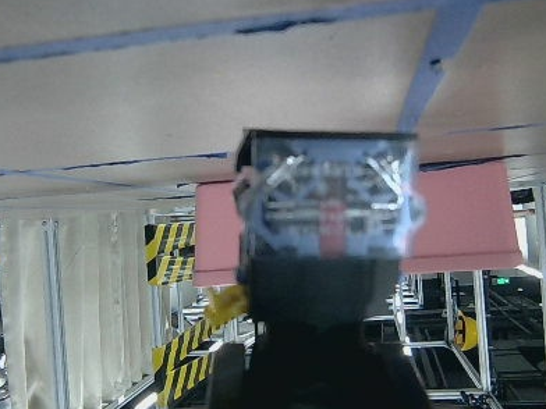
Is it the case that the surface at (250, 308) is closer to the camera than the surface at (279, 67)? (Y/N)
Y.
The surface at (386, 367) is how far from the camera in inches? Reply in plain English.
Roughly 5.5 inches from the viewpoint.
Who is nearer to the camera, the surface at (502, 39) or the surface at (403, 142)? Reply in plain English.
The surface at (403, 142).
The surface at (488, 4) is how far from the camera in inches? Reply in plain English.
Estimated at 5.5 inches.
